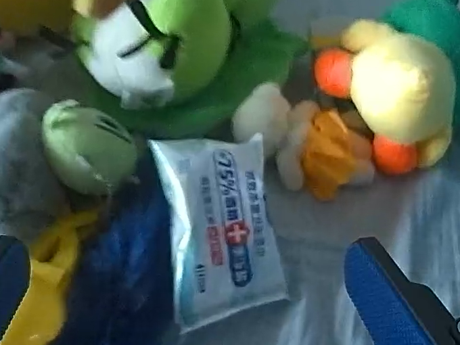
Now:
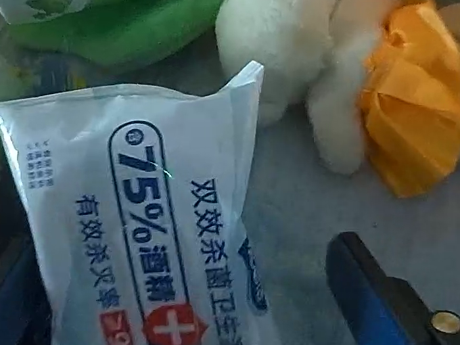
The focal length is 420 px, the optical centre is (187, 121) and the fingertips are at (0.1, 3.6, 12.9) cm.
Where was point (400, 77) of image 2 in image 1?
[319, 144]
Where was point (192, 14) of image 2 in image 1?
[217, 113]
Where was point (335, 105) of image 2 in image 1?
[289, 157]
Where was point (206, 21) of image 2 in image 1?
[225, 117]
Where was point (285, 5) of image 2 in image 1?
[268, 111]
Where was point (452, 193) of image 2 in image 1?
[348, 199]
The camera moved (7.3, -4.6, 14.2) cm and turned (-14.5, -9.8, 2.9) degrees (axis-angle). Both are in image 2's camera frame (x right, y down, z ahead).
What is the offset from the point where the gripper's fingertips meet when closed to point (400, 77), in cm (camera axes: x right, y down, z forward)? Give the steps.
Match in image 1: (319, 144)
Lens distortion: too large to triangulate
Depth ≈ 12.1 cm
Right of the camera ≈ 6.8 cm
Down from the camera ≈ -1.4 cm
Offset = (right, down, depth) - fingertips = (6.8, -1.4, 12.1) - (0.1, 3.6, 12.9) = (6.7, -5.0, -0.8) cm
Between the fingers? no
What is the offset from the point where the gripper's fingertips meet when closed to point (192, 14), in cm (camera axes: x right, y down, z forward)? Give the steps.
Match in image 1: (217, 113)
Lens distortion: small
Without the rotation = (217, 113) rotated by (14.5, 9.8, -2.9) degrees = (291, -2)
Disparity in x = 291 - 192 = 99 px
Pixels from centre = 291 - 187 = 104 px
Depth = (focal length * move right - pixels from centre * move ahead) / disparity = (420 * 7.3 - 104 * 14.2) / 99 = (3066 - 1476.8) / 99 = 1589.2 / 99 = 16.1 cm
Right of the camera = (x - centre x) * depth / focal length = (192 - 187) * 16.1 / 420 = 0.2 cm
Down from the camera = (y - centre y) * depth / focal length = (14 - 121) * 16.1 / 420 = -4.1 cm
Offset = (right, down, depth) - fingertips = (0.2, -4.1, 16.1) - (0.1, 3.6, 12.9) = (0.1, -7.7, 3.2) cm
Between the fingers? no
